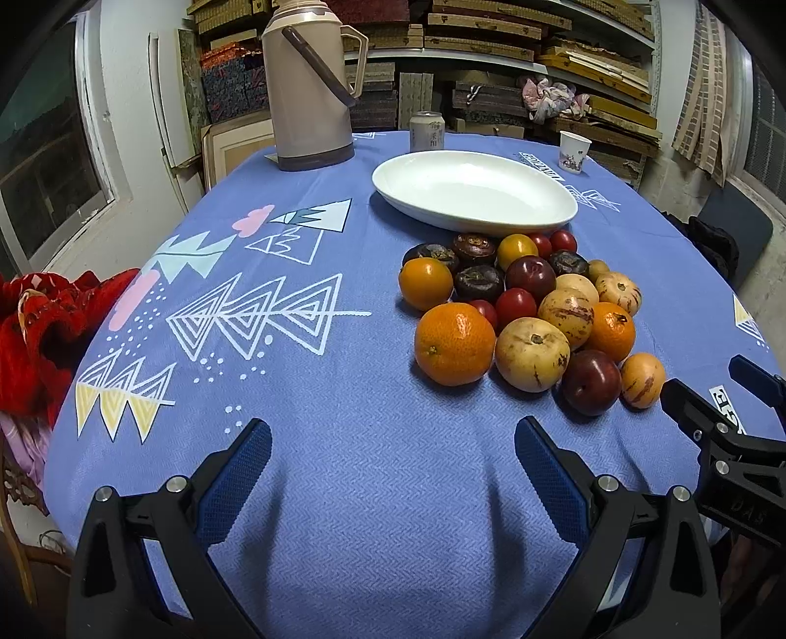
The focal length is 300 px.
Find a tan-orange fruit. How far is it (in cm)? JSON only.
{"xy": [454, 338], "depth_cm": 15.7}
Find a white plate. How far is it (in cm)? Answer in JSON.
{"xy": [462, 191], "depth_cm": 36.3}
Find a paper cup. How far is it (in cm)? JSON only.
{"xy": [574, 147], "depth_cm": 45.3}
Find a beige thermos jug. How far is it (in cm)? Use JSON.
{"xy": [309, 92], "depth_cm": 37.7}
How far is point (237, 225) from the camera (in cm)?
34.3
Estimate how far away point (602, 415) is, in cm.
15.8
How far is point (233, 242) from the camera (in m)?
0.31
